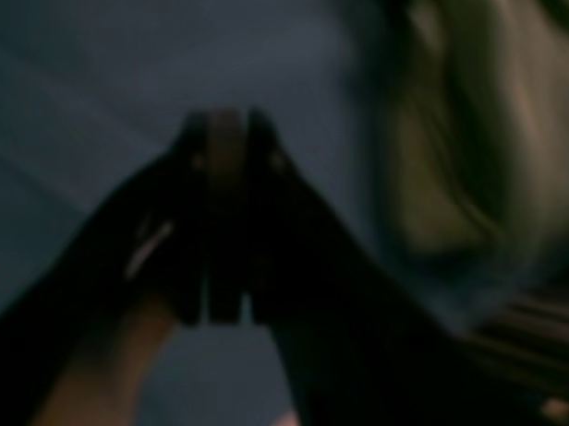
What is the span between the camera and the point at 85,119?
6.85 inches

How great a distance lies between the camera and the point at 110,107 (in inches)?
7.01

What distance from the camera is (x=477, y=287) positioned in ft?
0.890

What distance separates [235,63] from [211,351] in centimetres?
11.6

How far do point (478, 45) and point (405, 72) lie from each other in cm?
3.5

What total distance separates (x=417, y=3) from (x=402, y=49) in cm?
2.3

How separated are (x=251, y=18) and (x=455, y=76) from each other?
105 millimetres

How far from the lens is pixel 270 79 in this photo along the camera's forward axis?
0.210 meters

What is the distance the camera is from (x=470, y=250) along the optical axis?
26.5 centimetres

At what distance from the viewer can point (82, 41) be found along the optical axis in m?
0.173

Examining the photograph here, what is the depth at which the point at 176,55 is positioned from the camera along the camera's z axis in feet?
0.623

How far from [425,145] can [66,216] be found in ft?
0.553

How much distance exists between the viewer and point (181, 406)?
0.635 feet

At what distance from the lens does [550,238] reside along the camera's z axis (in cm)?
27.5

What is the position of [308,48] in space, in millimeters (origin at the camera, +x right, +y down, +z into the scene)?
(10, -73, 220)

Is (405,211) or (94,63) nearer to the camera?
(94,63)

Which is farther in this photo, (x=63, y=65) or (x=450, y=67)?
(x=450, y=67)

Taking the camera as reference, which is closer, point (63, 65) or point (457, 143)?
point (63, 65)

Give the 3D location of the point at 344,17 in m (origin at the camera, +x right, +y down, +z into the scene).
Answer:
(0.026, -0.089, 0.228)

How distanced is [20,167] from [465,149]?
199mm

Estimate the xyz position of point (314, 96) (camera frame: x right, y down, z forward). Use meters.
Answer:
(0.013, -0.051, 0.221)
